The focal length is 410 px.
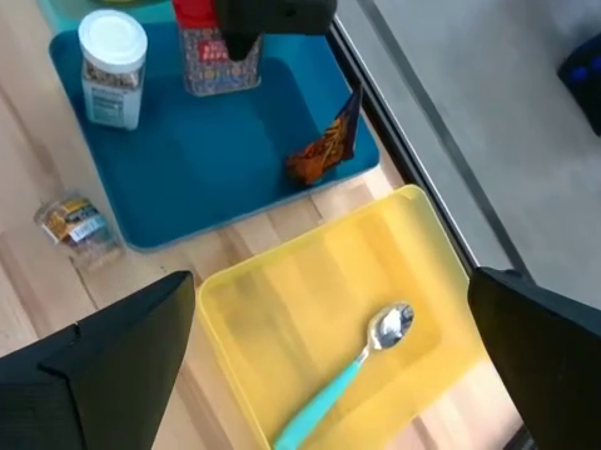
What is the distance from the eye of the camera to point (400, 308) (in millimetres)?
426

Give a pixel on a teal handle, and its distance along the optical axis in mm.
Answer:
(351, 368), 398 mm

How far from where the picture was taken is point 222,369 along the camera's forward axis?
360 millimetres

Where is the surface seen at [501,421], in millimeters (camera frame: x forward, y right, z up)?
(463, 230, -226)

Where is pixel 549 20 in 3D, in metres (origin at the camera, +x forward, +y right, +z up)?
(2.387, 1.482, 1.221)

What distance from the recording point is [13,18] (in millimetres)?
366

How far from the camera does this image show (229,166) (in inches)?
16.25

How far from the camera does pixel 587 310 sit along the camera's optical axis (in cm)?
8.1

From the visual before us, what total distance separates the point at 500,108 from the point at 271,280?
6.554 ft

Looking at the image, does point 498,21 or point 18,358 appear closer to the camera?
point 18,358

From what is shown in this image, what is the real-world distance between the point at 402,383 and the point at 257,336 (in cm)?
16.5

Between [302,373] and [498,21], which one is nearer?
[302,373]

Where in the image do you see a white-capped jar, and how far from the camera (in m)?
[110, 69], 0.290 m

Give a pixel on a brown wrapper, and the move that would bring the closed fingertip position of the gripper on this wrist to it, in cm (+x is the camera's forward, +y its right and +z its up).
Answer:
(324, 149), offset (25.4, 1.0, 8.5)

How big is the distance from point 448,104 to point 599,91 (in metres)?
0.91

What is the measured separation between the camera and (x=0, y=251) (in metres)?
0.32

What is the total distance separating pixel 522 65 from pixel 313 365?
2.35 m

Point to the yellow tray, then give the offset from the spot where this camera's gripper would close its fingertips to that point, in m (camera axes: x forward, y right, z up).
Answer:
(279, 288), offset (0.292, -0.032, -0.044)

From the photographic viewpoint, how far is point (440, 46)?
1.94m

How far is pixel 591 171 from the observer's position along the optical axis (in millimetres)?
2159

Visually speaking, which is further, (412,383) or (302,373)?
(412,383)
